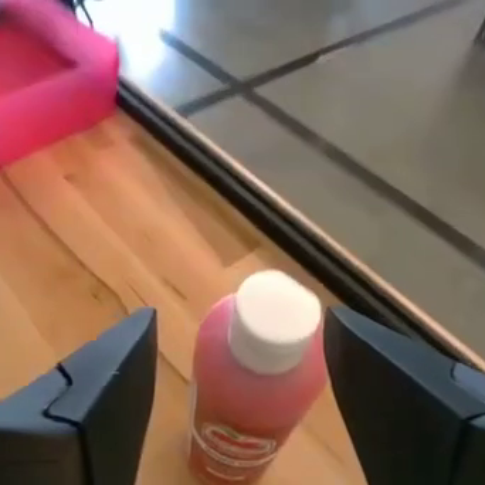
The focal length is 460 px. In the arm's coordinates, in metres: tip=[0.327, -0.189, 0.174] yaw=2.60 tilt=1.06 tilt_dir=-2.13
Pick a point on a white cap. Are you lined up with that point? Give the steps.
White cap: at (277, 307)
Spot straight below the gripper: (231, 435)
Error right in the picture ≈ 0.012 m
Error up in the picture ≈ 0.022 m
Picture right, in the arm's axes = (cos(yaw), sin(yaw)) = (cos(2.60), sin(2.60)) = (-0.857, 0.516)
Picture up, in the arm's axes = (-sin(yaw), cos(yaw)) = (-0.516, -0.857)
Move = error right · picture right + error up · picture up = 0.012 · (-0.857, 0.516) + 0.022 · (-0.516, -0.857) = (-0.022, -0.013) m
Goal = tip + move = (0.327, -0.189) + (-0.022, -0.013) = (0.305, -0.202) m
Length of the move = √((-0.022)² + (-0.013)²) = 0.026 m
Lined up (within 0.02 m)? 0.026 ≥ 0.02, so no
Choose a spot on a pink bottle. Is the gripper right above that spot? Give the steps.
Pink bottle: at (258, 352)
Spot straight below the gripper: (231, 435)
Error right in the picture ≈ 0.007 m
Error up in the picture ≈ 0.012 m
Picture right, in the arm's axes = (cos(yaw), sin(yaw)) = (cos(2.60), sin(2.60)) = (-0.857, 0.516)
Picture up, in the arm's axes = (-sin(yaw), cos(yaw)) = (-0.516, -0.857)
Move = error right · picture right + error up · picture up = 0.007 · (-0.857, 0.516) + 0.012 · (-0.516, -0.857) = (-0.012, -0.007) m
Goal = tip + move = (0.327, -0.189) + (-0.012, -0.007) = (0.315, -0.196) m
Length of the move = √((-0.012)² + (-0.007)²) = 0.014 m
Lined up (within 0.02 m)? 0.014 < 0.02, so yes
